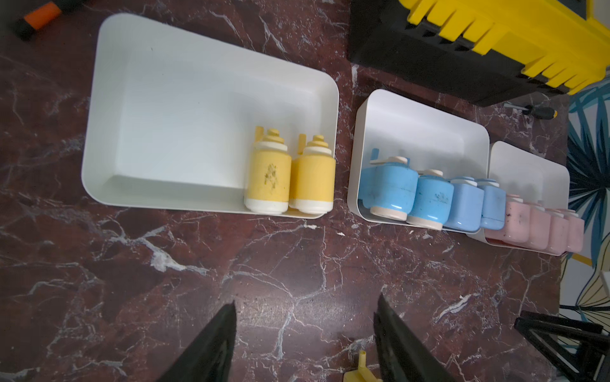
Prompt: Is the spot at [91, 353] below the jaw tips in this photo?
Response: Yes.

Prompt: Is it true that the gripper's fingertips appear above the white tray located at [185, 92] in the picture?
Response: No.

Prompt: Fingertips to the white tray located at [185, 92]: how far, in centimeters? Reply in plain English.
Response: My estimate: 28.7 centimetres.

